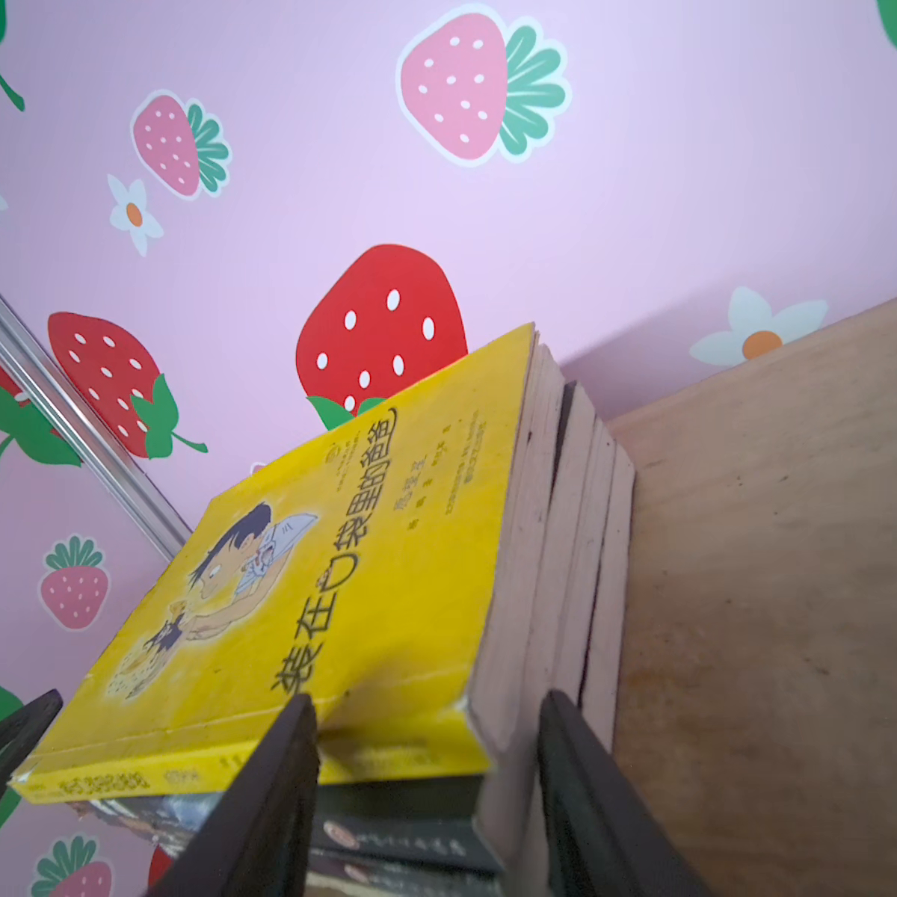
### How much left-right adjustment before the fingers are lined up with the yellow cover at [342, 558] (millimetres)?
left by 25 millimetres

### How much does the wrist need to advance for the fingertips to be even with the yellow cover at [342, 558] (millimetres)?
50 millimetres

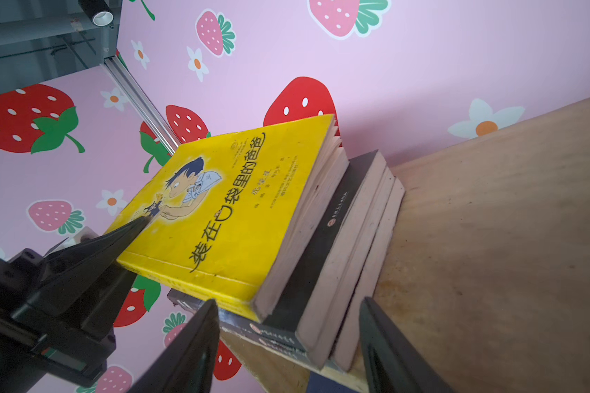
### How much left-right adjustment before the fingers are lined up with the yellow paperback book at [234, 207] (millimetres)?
left by 36 millimetres

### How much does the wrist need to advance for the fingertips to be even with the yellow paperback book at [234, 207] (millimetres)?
65 millimetres

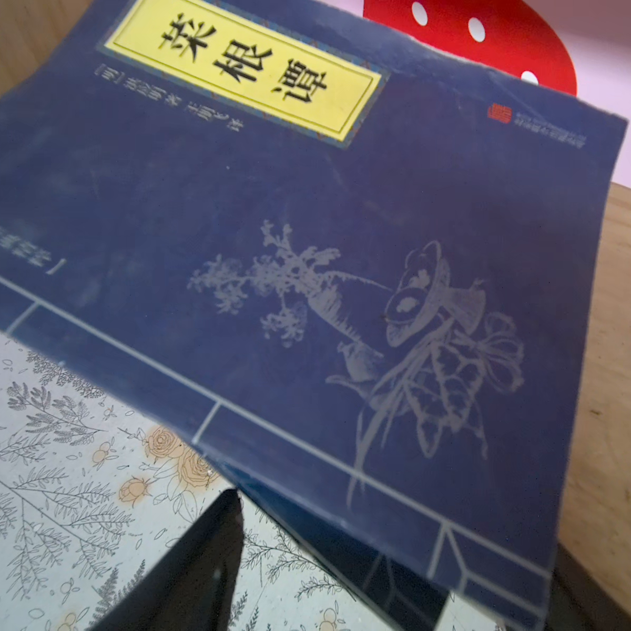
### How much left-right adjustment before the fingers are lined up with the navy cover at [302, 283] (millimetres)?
left by 17 millimetres

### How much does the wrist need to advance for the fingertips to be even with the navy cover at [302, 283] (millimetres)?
23 millimetres

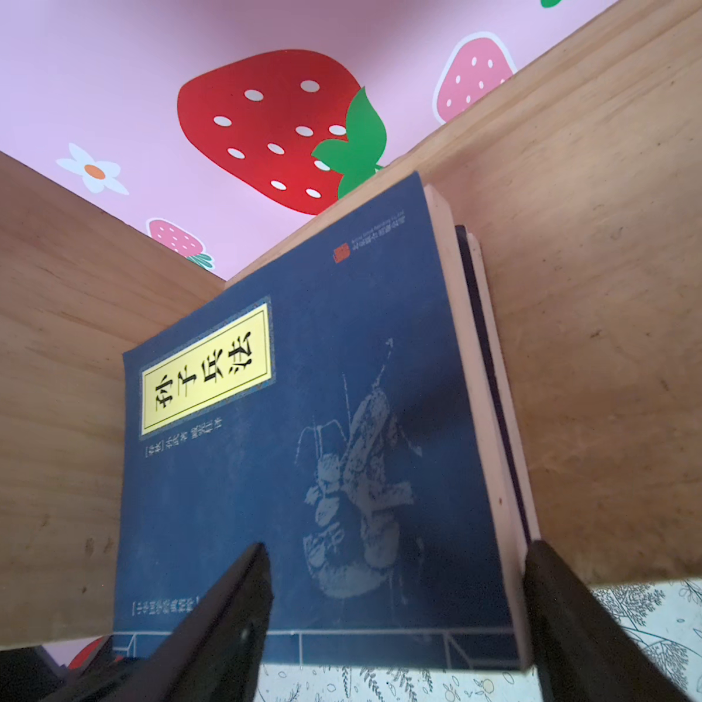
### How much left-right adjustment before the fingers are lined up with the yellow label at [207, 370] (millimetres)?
left by 85 millimetres

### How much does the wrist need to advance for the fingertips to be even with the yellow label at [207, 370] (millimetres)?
87 millimetres

